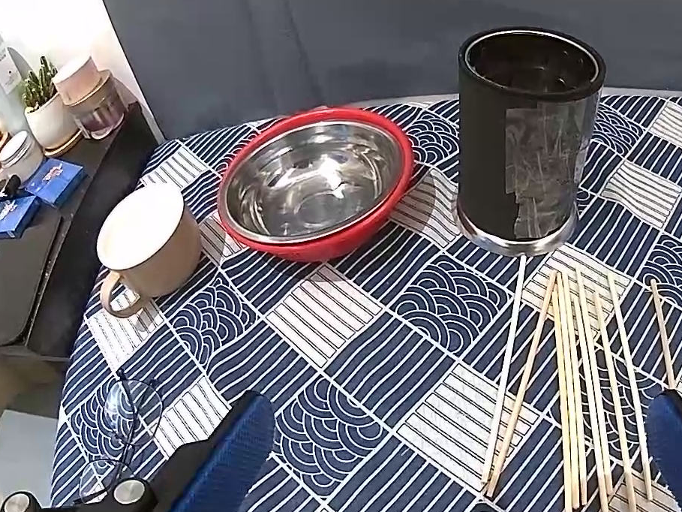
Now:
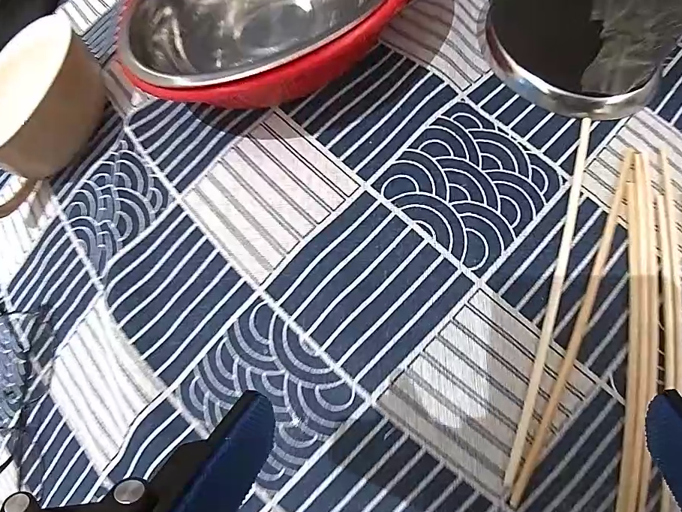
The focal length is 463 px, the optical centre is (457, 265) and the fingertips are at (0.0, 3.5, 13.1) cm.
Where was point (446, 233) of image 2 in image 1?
[436, 332]
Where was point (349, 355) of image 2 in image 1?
[378, 406]
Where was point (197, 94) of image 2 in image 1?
[274, 248]
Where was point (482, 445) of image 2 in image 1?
[465, 457]
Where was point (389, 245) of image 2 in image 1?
[401, 342]
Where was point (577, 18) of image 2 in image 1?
[500, 193]
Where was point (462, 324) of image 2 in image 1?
[449, 385]
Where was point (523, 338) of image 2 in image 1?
[487, 390]
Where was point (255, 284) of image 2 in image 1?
[317, 367]
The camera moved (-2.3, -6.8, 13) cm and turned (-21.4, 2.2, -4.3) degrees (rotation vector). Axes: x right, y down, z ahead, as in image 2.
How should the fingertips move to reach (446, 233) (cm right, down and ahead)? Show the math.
Match in image 1: (436, 332)
Lens distortion: small
Corrected for the turn = (436, 332) rotated by (21.4, -2.2, 4.3) degrees = (419, 154)
Shift in y = 154 - 233 = -79 px
Pixels from centre = 154 - 265 = -111 px
Depth = (focal length * move down - pixels from centre * move ahead) / shift = (463 * (-6.8) - (-111) * 13) / (-79) = (-3148.4 - (-1443)) / (-79) = -1705.4 / (-79) = 21.6 cm
Right of the camera = (x - centre x) * depth / focal length = (446 - 457) * 21.6 / 463 = -0.5 cm
Down from the camera = (y - centre y) * depth / focal length = (233 - 265) * 21.6 / 463 = -1.5 cm
From the fingertips = (right, down, depth) - fingertips = (-0.5, -1.5, 21.6) - (0.0, 3.5, 13.1) = (-0.5, -5.0, 8.5) cm
If I closed now, would that point be between the fingertips? no
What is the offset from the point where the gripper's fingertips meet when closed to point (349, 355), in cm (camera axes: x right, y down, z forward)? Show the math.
Match in image 1: (378, 406)
Lens distortion: small
Corrected for the turn = (378, 406) rotated by (21.4, -2.2, 4.3) degrees = (359, 223)
Shift in y = 223 - 355 = -132 px
Pixels from centre = 223 - 265 = -42 px
Depth = (focal length * move down - pixels from centre * move ahead) / shift = (463 * (-6.8) - (-42) * 13) / (-132) = (-3148.4 - (-546)) / (-132) = -2602.4 / (-132) = 19.7 cm
Right of the camera = (x - centre x) * depth / focal length = (349 - 457) * 19.7 / 463 = -4.6 cm
Down from the camera = (y - centre y) * depth / focal length = (355 - 265) * 19.7 / 463 = 3.8 cm
From the fingertips = (right, down, depth) - fingertips = (-4.6, 3.8, 19.7) - (0.0, 3.5, 13.1) = (-4.6, 0.3, 6.6) cm
If I closed now, would that point be between the fingertips? no
